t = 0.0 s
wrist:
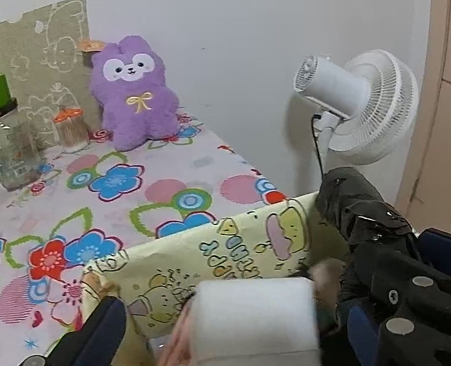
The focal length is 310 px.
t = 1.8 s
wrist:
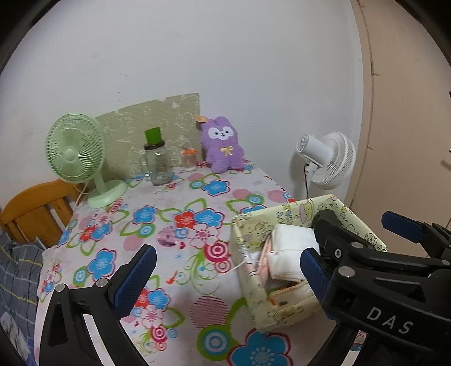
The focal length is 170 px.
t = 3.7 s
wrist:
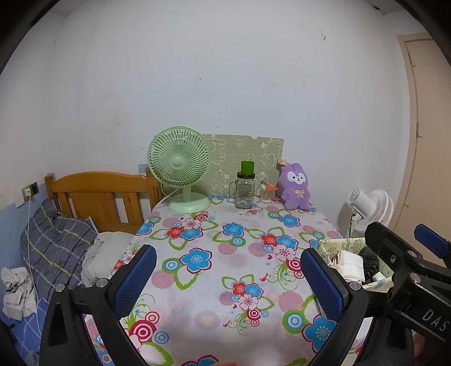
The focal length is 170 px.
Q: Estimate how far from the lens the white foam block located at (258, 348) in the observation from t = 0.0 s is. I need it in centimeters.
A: Approximately 13.1 centimetres.
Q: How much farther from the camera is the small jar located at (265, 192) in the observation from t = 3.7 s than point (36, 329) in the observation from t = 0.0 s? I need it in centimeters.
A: 51.6 centimetres.
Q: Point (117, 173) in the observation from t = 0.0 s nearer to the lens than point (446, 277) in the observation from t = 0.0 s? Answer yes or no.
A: No.
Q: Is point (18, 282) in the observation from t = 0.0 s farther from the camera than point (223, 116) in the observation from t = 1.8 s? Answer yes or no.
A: No.
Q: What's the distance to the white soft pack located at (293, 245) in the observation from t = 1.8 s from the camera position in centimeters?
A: Approximately 21.1 centimetres.
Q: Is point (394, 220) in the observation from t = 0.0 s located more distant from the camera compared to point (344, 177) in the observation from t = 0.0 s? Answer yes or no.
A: No.
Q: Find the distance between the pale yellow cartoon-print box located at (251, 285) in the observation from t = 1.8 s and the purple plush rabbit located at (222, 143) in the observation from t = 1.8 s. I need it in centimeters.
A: Approximately 49.1 centimetres.
